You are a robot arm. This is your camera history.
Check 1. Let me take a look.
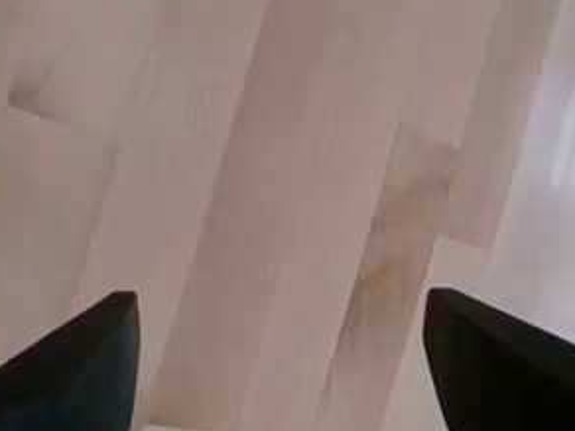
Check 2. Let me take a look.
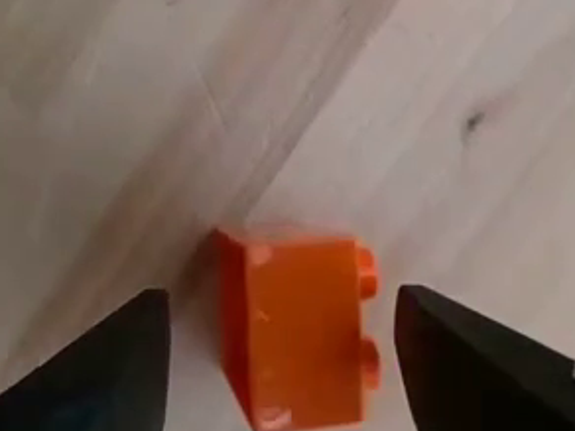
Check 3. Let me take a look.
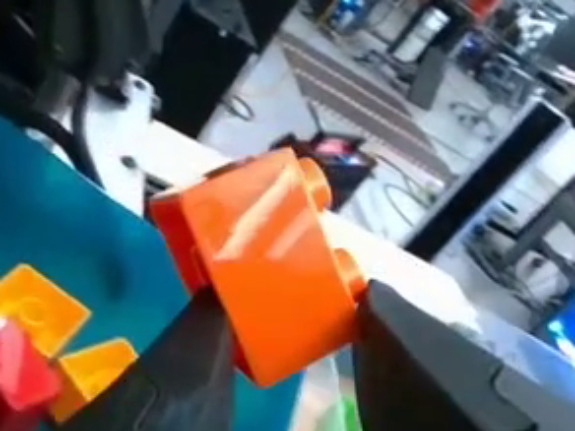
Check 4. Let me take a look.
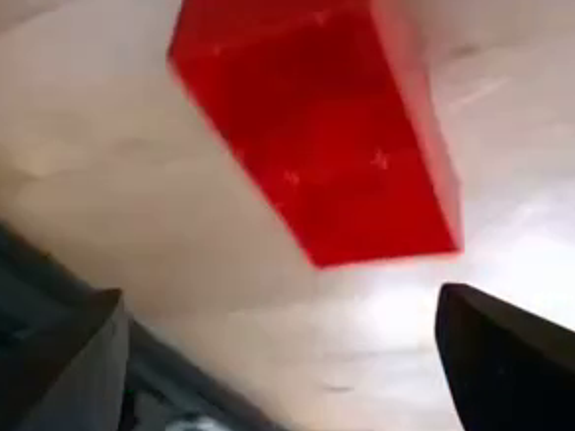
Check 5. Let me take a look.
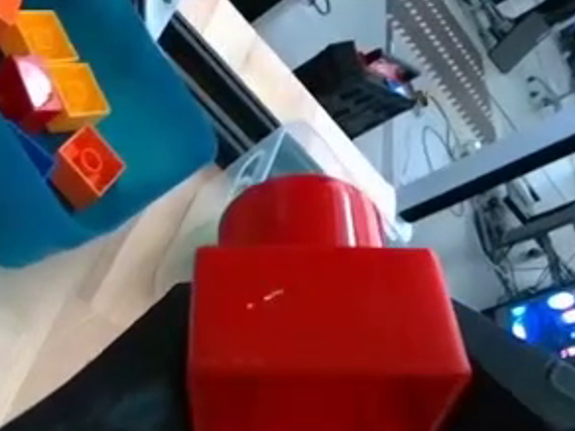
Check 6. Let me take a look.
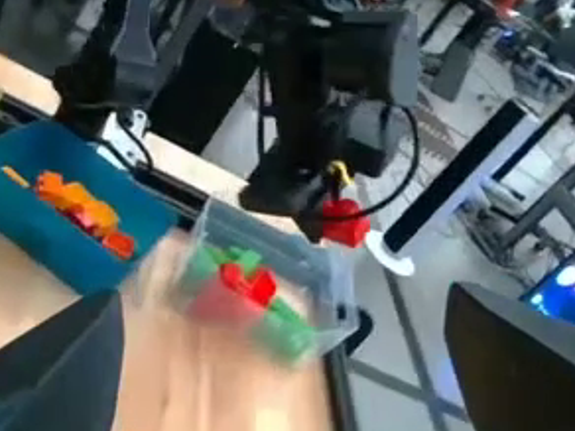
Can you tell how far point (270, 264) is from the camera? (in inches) 33.0 in
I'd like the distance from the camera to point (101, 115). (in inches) 28.1 in
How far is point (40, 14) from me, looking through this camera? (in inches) 117.2 in
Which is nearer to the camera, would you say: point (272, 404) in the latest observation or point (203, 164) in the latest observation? point (272, 404) in the latest observation
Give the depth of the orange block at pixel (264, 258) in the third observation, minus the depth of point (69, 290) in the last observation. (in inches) -20.1 in
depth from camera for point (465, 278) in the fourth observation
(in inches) 8.1 in
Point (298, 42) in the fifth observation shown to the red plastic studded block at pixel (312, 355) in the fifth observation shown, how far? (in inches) 108.3 in
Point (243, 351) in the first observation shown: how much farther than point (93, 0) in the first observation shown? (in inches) 2.2 in
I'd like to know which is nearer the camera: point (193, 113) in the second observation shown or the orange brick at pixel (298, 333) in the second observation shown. the orange brick at pixel (298, 333) in the second observation shown
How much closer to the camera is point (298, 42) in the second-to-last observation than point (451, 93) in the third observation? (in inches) 93.0 in
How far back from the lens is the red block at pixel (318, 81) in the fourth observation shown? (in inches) 3.7 in
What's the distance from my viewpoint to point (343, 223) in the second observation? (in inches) 5.4 in
